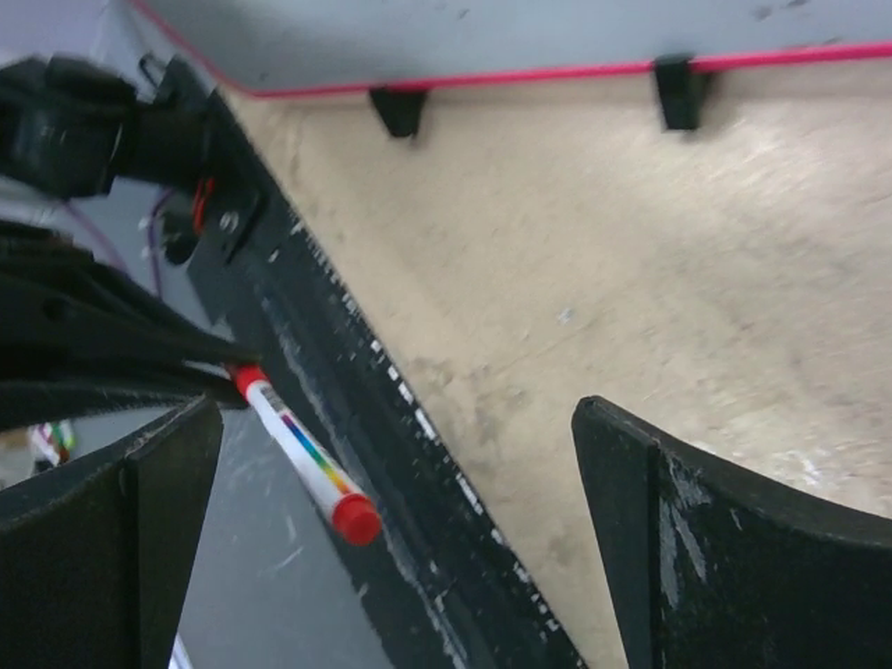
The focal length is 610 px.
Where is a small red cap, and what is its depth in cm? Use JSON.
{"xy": [354, 516], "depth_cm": 14.5}
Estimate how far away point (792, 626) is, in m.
0.067
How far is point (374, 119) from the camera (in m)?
0.362
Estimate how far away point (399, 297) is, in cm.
34.7
